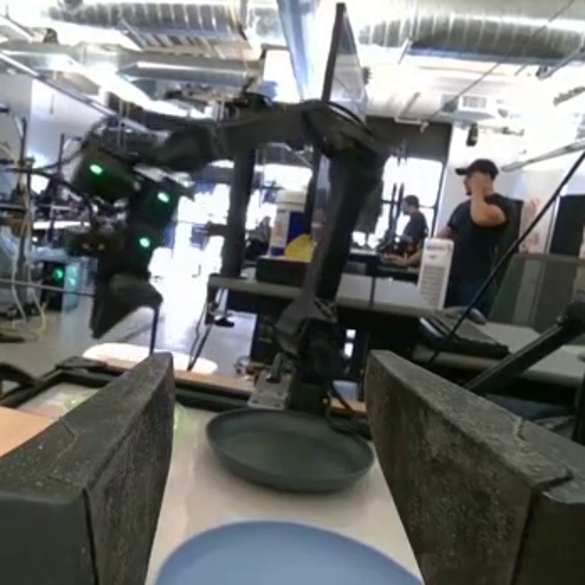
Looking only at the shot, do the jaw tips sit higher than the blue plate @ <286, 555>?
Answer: Yes.
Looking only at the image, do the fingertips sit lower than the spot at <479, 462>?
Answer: No.
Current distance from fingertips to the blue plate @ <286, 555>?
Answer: Around 0.378 m to the blue plate @ <286, 555>.
